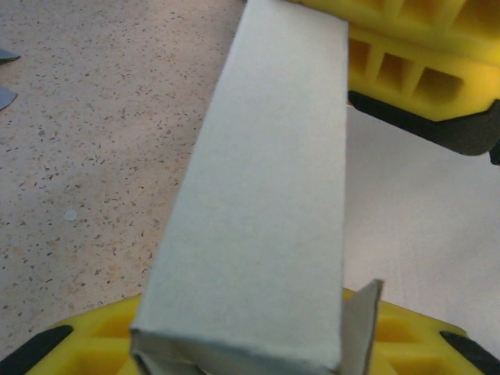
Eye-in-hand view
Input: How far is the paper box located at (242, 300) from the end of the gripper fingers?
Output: approximately 5.7cm
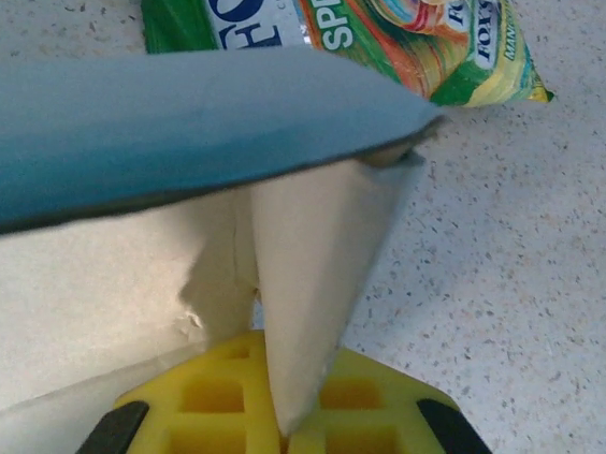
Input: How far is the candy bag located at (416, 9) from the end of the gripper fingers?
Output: approximately 12.6cm
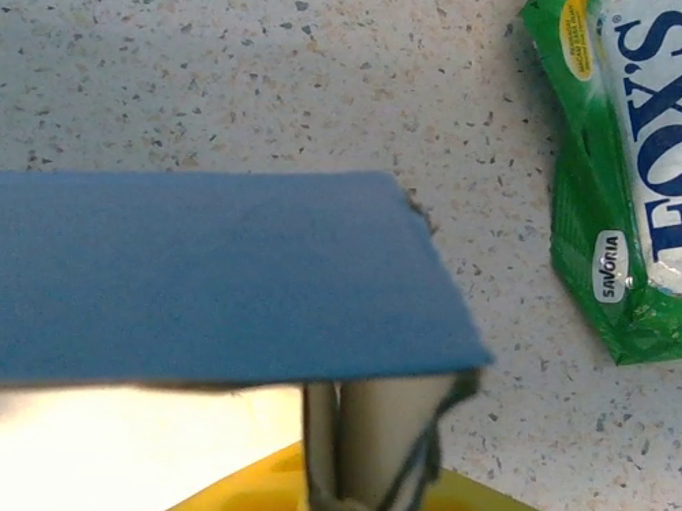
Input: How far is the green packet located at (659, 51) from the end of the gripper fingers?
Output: approximately 15.6cm
